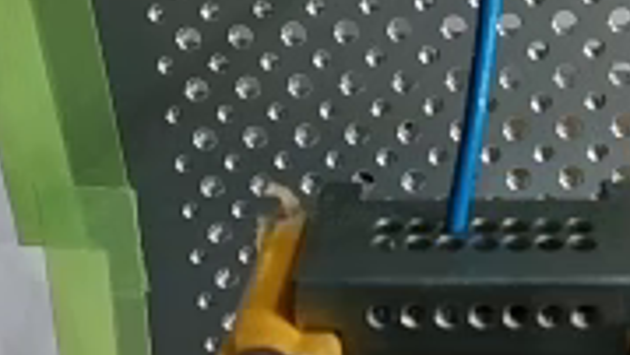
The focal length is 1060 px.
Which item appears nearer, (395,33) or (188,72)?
(395,33)

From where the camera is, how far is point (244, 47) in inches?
15.71

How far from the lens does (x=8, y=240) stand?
456 mm

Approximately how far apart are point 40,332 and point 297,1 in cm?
18.6

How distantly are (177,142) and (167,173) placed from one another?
15 mm

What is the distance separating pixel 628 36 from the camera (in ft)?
1.195

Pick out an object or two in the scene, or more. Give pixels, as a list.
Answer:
- thin blue cable [490,15]

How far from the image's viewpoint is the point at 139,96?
41.7 cm

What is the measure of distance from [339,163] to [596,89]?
0.335ft

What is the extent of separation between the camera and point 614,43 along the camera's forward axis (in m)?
0.366

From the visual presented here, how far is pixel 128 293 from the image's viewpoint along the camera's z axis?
1.485 ft

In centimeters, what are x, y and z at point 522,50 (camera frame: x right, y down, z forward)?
(7.5, -4.6, 37.5)

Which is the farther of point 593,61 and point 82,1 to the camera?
point 82,1

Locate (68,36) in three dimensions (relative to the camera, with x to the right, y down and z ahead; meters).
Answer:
(-0.091, -0.053, 0.414)

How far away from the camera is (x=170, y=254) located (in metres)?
0.441

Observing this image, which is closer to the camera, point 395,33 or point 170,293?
point 395,33

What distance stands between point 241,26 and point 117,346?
0.152 m

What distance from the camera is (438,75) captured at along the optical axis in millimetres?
386
